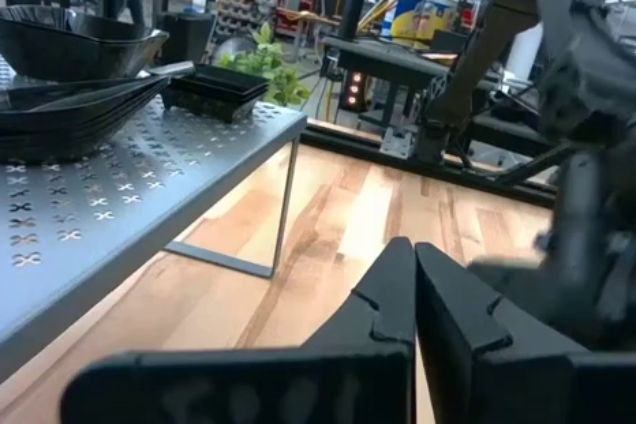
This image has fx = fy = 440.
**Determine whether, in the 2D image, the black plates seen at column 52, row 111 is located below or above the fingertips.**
above

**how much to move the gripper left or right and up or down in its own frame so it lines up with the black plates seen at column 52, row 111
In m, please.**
left: 0.147 m / up: 0.021 m

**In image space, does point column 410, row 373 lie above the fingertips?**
no

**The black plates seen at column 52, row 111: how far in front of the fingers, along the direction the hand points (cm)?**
about 8.6 cm

